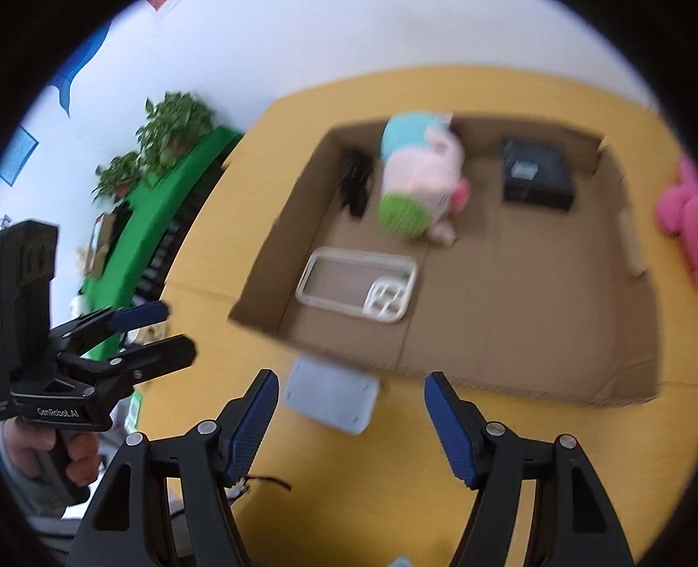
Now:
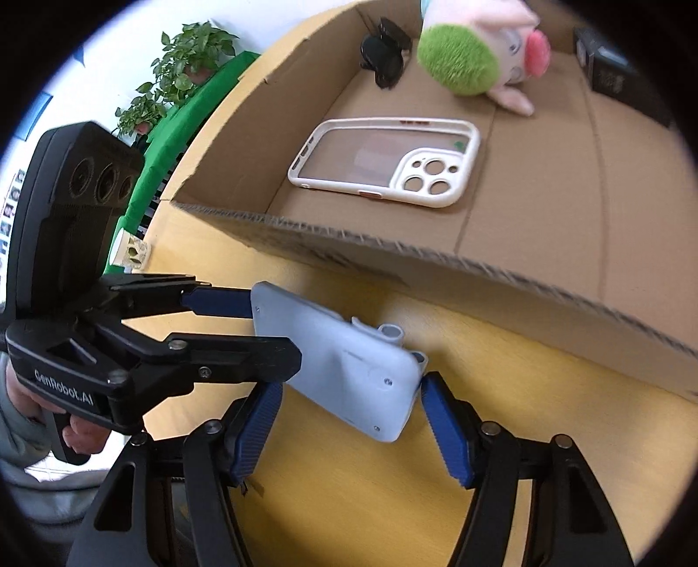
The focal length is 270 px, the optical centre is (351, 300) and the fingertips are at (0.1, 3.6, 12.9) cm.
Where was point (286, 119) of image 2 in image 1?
[290, 249]
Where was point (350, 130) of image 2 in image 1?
[335, 258]
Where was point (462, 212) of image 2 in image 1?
[405, 322]
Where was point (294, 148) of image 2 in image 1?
[297, 268]
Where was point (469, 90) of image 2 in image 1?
[411, 237]
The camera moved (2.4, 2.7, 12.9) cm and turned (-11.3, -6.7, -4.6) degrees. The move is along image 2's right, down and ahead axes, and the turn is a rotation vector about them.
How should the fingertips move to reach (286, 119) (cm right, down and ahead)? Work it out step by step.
Same point in image 1: (290, 249)
Lens distortion: too large to triangulate
Depth ≈ 19.3 cm
Right of the camera ≈ -5.7 cm
Down from the camera ≈ -15.9 cm
Offset = (right, down, depth) - fingertips = (-5.7, -15.9, 19.3) - (0.1, 3.6, 12.9) = (-5.8, -19.5, 6.4) cm
Between the fingers? no
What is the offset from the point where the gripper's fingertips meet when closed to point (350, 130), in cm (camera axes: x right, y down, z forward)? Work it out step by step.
Same point in image 1: (335, 258)
Lens distortion: too large to triangulate
Depth ≈ 20.2 cm
Right of the camera ≈ -0.1 cm
Down from the camera ≈ -14.9 cm
Offset = (right, down, depth) - fingertips = (-0.1, -14.9, 20.2) - (0.1, 3.6, 12.9) = (-0.2, -18.5, 7.3) cm
Between the fingers? no
